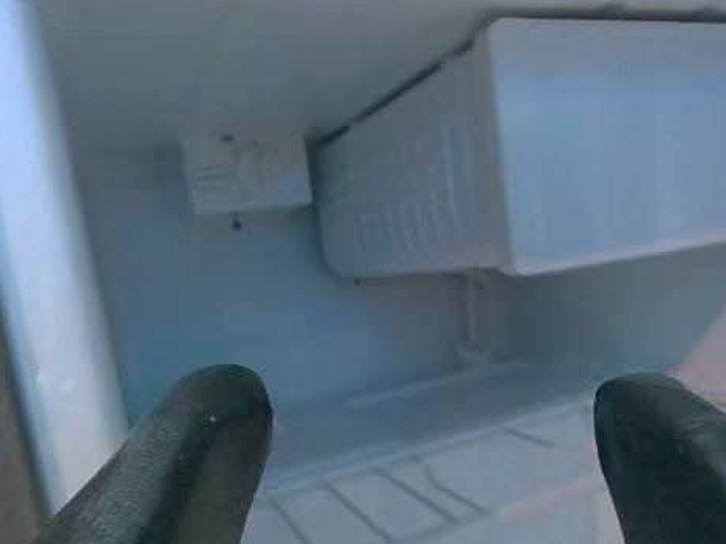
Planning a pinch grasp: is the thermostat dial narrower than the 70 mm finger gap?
yes
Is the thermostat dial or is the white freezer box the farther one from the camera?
thermostat dial
